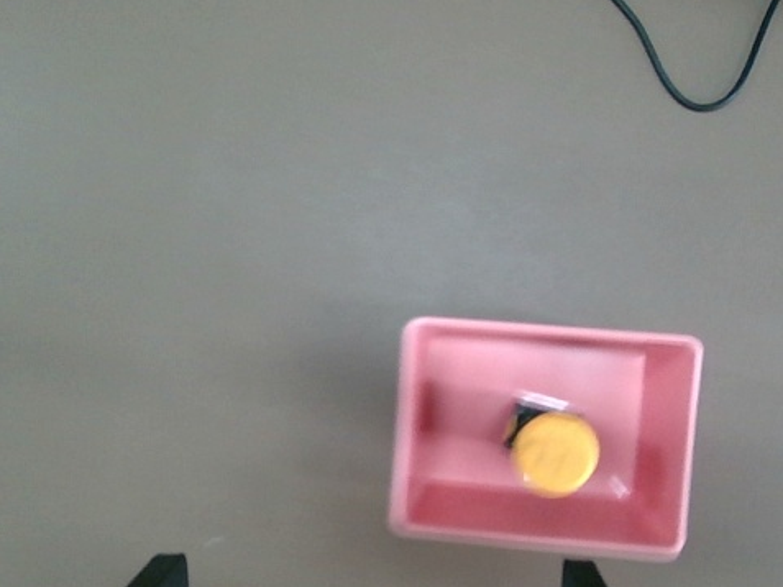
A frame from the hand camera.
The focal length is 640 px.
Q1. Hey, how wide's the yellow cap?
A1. Something like 39 mm.

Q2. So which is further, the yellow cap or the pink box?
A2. My answer is the pink box.

